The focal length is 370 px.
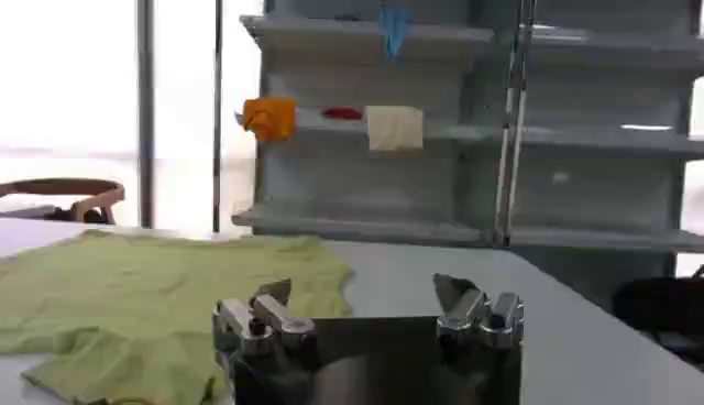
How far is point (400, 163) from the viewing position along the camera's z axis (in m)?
1.650

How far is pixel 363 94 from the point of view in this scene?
1.637 metres

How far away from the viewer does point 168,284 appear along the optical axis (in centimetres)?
49.2

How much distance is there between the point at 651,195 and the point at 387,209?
120.1 centimetres

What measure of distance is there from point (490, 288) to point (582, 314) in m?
0.125

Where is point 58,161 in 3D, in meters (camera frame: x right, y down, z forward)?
(-1.627, -0.264, 1.969)

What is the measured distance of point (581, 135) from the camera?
1.318 metres

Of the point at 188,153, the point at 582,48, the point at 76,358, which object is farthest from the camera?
the point at 188,153

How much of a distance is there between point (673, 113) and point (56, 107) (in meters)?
3.041

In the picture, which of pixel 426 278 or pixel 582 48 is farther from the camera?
pixel 582 48

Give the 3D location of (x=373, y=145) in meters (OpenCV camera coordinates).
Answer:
(0.060, -0.223, 1.280)

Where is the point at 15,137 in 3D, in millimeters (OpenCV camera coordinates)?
(-1850, -394, 1961)

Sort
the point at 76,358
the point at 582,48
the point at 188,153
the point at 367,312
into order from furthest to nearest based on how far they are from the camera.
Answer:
the point at 188,153, the point at 582,48, the point at 367,312, the point at 76,358

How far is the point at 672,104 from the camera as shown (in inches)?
62.99

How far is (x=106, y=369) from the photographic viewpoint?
0.957 feet

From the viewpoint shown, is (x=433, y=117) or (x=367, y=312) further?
(x=433, y=117)

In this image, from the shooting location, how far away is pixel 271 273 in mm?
559

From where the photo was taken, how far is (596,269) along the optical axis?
1.597 m

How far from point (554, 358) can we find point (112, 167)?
2234mm

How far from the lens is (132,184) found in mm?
1961

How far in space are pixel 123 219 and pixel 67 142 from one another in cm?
51.1

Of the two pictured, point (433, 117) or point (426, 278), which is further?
point (433, 117)

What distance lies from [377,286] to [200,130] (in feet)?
5.499
